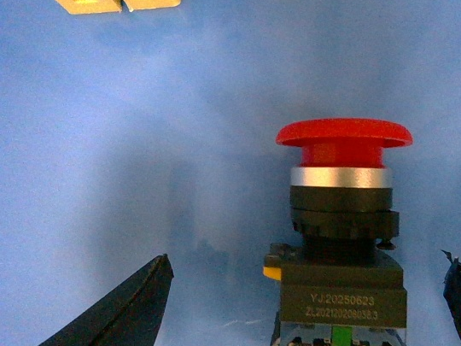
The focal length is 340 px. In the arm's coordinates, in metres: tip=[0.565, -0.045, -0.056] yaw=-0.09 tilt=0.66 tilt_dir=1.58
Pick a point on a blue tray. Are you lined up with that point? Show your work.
Blue tray: pixel (129, 148)
Going straight down, the gripper lands at: (302, 258)
Gap right in the picture: about -0.065 m
Gap up in the picture: about 0.037 m
Picture right, in the arm's axes = (cos(yaw), sin(yaw)) = (cos(-0.09), sin(-0.09)) = (0.996, -0.090)
Picture up, in the arm's axes = (-sin(yaw), cos(yaw)) = (0.090, 0.996)
Move = gap right * picture right + gap up * picture up = -0.065 * (0.996, -0.090) + 0.037 * (0.090, 0.996) = (-0.061, 0.043) m
Goal = tip + move = (0.565, -0.045) + (-0.061, 0.043) = (0.504, -0.002) m
Distance to move = sqrt((-0.061)^2 + 0.043^2) = 0.075 m
Lined up (within 0.02 m)? 0.075 >= 0.02, so no
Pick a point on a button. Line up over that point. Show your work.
Button: pixel (341, 234)
Going straight down, the gripper lands at: (302, 258)
Gap right in the picture: about 0.009 m
Gap up in the picture: about 0.008 m
Picture right, in the arm's axes = (cos(yaw), sin(yaw)) = (cos(-0.09), sin(-0.09)) = (0.996, -0.090)
Picture up, in the arm's axes = (-sin(yaw), cos(yaw)) = (0.090, 0.996)
Move = gap right * picture right + gap up * picture up = 0.009 * (0.996, -0.090) + 0.008 * (0.090, 0.996) = (0.010, 0.007) m
Goal = tip + move = (0.565, -0.045) + (0.010, 0.007) = (0.575, -0.038) m
Distance to move = sqrt(0.010^2 + 0.007^2) = 0.012 m
Already lined up (within 0.02 m)? 0.012 < 0.02, so yes
